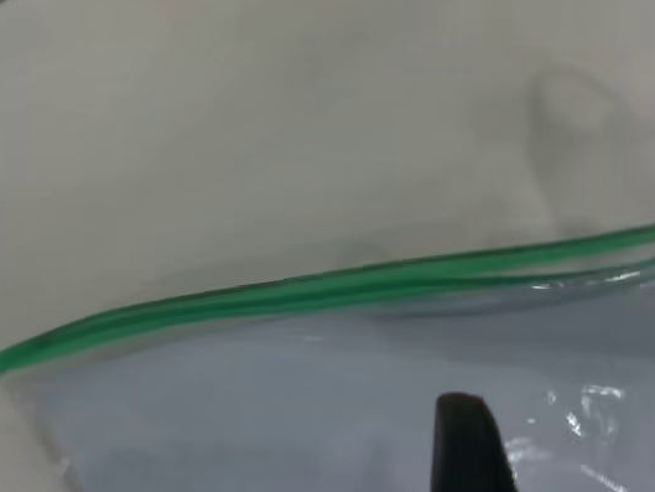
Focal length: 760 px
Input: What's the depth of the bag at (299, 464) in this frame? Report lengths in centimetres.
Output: ~33.0 cm
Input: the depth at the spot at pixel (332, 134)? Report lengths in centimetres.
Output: ~37.0 cm
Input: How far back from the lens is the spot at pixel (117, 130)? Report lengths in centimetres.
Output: ~37.2 cm
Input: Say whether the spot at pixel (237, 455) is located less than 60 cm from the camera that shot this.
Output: Yes
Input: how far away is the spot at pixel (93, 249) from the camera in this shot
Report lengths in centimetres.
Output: ~36.0 cm
